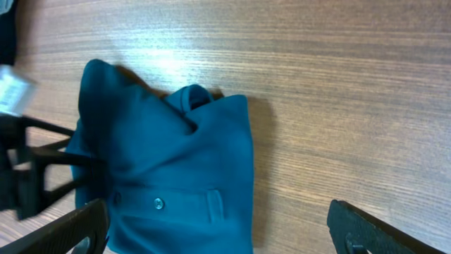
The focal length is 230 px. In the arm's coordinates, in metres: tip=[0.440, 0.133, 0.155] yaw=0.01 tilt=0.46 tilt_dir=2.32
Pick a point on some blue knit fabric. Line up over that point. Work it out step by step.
Blue knit fabric: at (171, 142)
Spot straight below the gripper: (271, 144)
Offset right in the picture: about -0.095 m
Offset up in the picture: about 0.005 m
Picture right, in the arm's axes = (cos(yaw), sin(yaw)) = (cos(0.01), sin(0.01)) = (1.000, 0.010)
Picture up, in the arm's axes = (-sin(yaw), cos(yaw)) = (-0.010, 1.000)
Move = offset right * picture right + offset up * picture up = -0.095 * (1.000, 0.010) + 0.005 * (-0.010, 1.000) = (-0.095, 0.004) m
Target = tip + move = (0.440, 0.133) + (-0.095, 0.004) = (0.345, 0.137) m
Distance to move = sqrt((-0.095)^2 + 0.004^2) = 0.095 m
Lined up before moving (within 0.02 m)? 0.095 >= 0.02, so no
